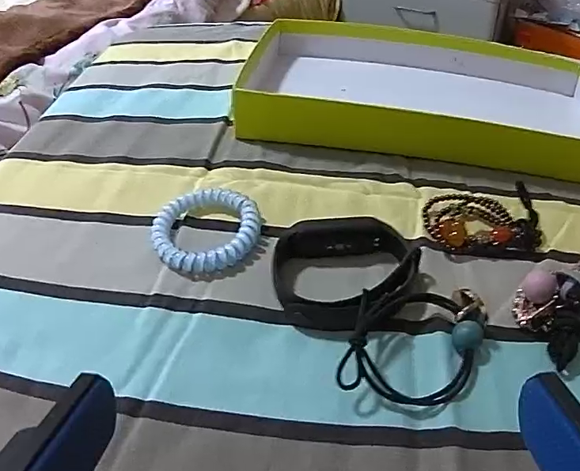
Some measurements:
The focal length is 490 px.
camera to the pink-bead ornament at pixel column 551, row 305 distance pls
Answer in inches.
Maybe 7.4 inches.
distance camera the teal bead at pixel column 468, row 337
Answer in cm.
Somewhere near 18.3 centimeters.
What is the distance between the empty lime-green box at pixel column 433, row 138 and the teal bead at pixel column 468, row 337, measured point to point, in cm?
Roughly 13.7 centimeters.
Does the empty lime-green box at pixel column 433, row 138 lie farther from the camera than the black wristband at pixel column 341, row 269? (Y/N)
Y
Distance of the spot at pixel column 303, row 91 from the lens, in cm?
The spot at pixel column 303, row 91 sits about 34.9 centimeters away.
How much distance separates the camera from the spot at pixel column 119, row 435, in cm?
15.9 centimeters.
